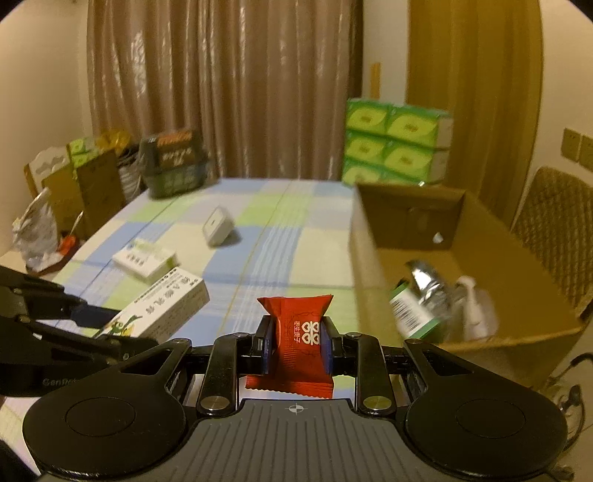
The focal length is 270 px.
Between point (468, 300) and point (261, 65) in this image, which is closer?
point (468, 300)

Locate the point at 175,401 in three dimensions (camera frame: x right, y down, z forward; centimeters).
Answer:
(-2.8, 3.4, 5.4)

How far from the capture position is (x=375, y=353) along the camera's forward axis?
0.266 ft

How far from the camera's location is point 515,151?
65.1cm

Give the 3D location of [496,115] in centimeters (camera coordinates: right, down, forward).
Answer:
(61.7, -43.1, 60.1)

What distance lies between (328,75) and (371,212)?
1.22 meters

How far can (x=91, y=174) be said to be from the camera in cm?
102.8

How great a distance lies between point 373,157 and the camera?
65.2cm

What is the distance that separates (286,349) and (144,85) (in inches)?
74.40

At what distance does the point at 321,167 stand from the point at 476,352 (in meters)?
1.56

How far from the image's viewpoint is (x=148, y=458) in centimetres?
3.6

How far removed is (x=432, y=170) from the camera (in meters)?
0.55

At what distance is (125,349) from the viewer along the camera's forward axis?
14.8 cm

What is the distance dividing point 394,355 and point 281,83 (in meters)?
1.62

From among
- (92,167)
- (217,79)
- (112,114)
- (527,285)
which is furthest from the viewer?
(112,114)

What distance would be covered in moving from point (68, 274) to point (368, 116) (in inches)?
30.51

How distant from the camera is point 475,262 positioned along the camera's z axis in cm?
39.0

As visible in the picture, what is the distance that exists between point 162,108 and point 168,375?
1839 mm

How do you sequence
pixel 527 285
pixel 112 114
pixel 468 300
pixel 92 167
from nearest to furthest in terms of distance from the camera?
pixel 527 285 < pixel 468 300 < pixel 92 167 < pixel 112 114

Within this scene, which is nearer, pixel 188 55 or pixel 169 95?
pixel 188 55

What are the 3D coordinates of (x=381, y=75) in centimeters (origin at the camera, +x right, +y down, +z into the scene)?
(32.9, -68.9, 85.8)

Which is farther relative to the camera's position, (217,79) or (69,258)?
(217,79)

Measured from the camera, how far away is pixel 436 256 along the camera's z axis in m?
0.48
